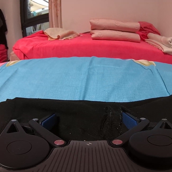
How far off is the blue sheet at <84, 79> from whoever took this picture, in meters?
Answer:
It's 0.251 meters away.
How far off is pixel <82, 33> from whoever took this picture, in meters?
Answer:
It's 1.196 meters away.
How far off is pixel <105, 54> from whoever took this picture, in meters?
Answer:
It's 0.726 meters away.
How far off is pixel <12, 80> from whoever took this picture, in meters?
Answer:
It's 0.253 meters away.
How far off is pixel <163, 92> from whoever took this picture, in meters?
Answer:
It's 0.188 meters away.
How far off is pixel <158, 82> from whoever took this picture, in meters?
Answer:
It's 0.215 meters away.
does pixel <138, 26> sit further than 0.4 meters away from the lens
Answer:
yep
